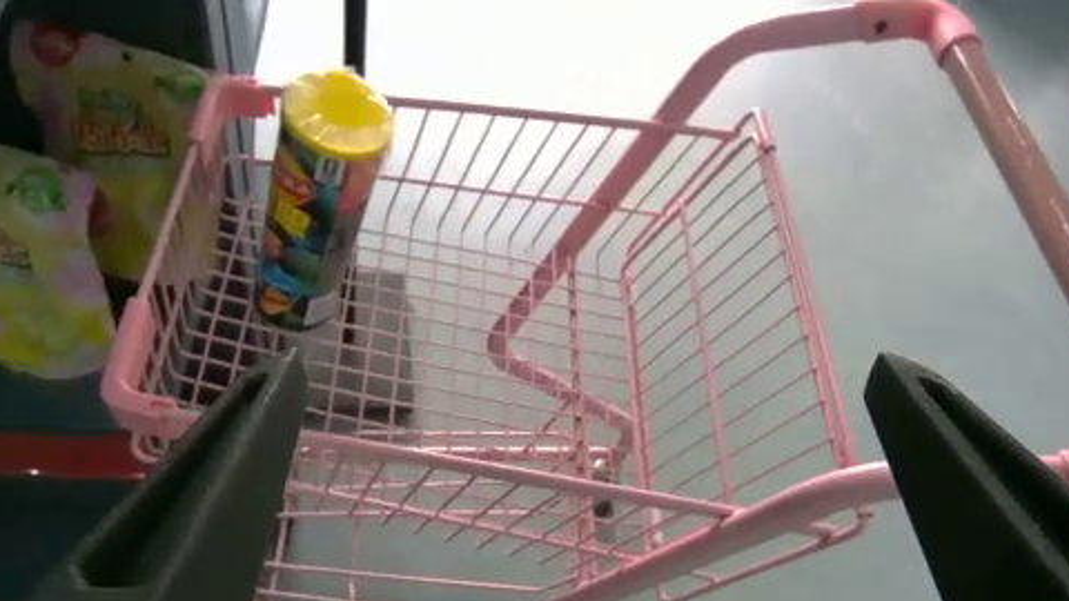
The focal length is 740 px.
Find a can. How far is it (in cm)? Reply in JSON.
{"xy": [335, 132], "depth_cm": 44.3}
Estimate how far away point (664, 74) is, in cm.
201.0
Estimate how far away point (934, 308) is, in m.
1.782
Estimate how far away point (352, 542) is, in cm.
107.9
